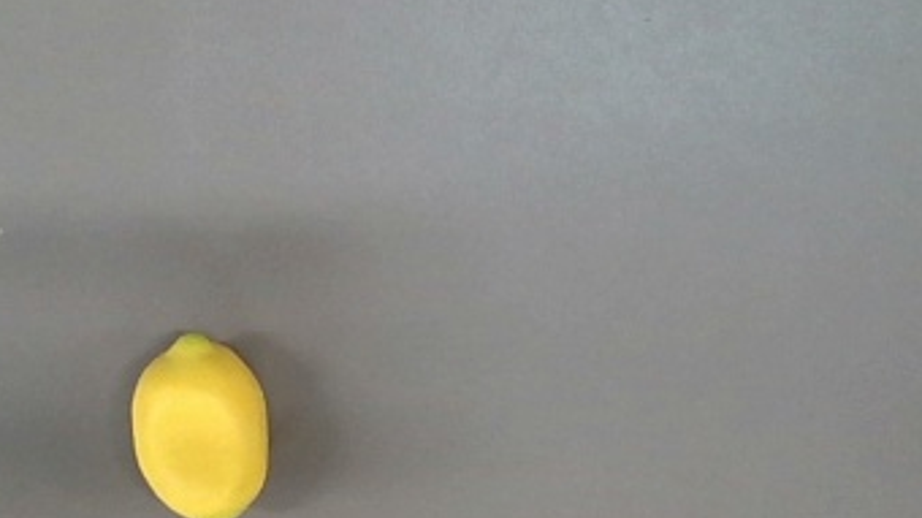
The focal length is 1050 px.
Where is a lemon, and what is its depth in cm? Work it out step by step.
Location: (202, 443)
Opposite edges: (134, 429), (267, 429)
Apparent size = 267 - 134 = 133 px
Physical size ≈ 6.0 cm
Distance = focal length · physical size / apparent size = 1050 · 6.0 / 133 = 47.4 cm
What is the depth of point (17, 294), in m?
0.507
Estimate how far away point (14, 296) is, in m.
0.508
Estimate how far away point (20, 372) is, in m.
0.518
